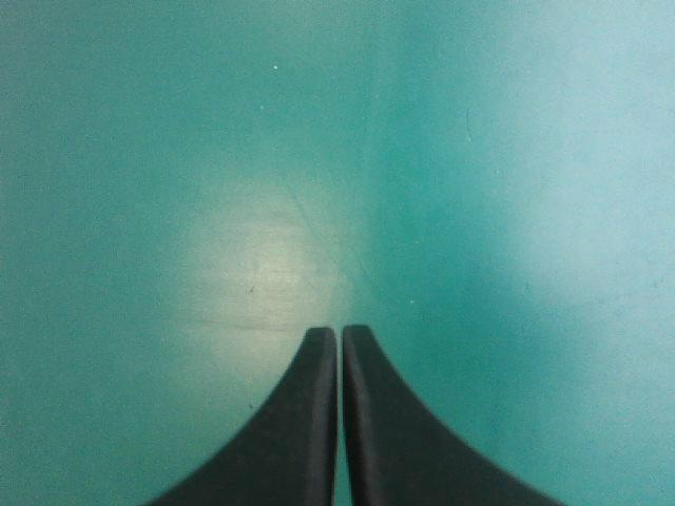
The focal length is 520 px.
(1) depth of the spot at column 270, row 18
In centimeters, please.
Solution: 20.8 cm
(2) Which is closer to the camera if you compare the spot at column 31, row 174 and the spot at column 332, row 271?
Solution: the spot at column 332, row 271
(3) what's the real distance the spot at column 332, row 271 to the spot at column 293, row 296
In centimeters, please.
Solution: 1.9 cm
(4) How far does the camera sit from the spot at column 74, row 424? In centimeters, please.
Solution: 23.3 cm
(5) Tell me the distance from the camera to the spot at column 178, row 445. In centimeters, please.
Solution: 22.0 cm
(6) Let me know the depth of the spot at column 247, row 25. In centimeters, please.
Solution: 21.1 cm
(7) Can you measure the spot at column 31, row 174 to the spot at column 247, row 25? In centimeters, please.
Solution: 12.1 cm
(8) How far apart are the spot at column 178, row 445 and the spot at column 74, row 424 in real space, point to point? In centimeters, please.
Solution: 5.2 cm
